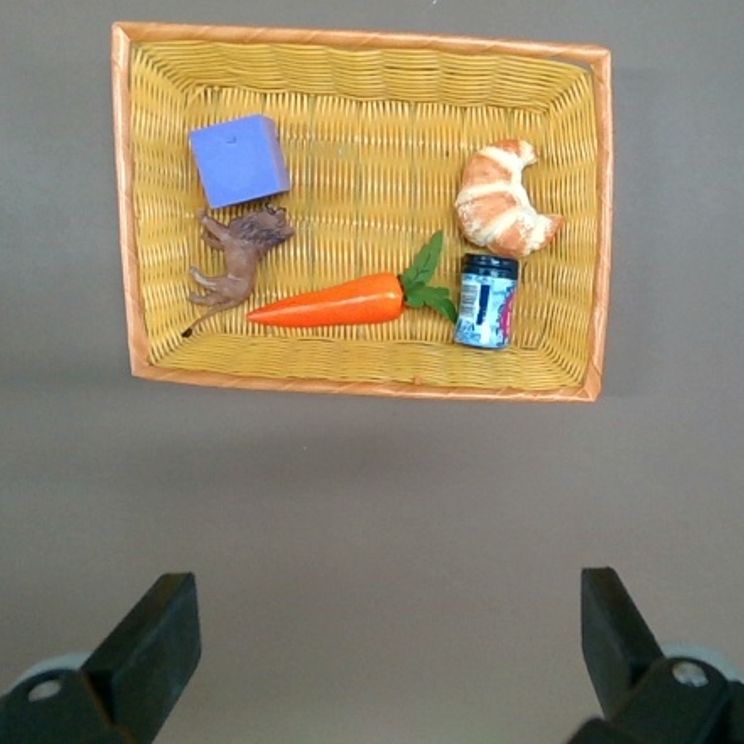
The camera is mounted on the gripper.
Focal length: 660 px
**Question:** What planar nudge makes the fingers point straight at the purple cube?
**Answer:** Left by 144 millimetres and up by 169 millimetres.

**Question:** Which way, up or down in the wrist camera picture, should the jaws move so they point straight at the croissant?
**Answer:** Up.

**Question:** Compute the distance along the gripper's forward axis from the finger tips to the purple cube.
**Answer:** 383 millimetres.

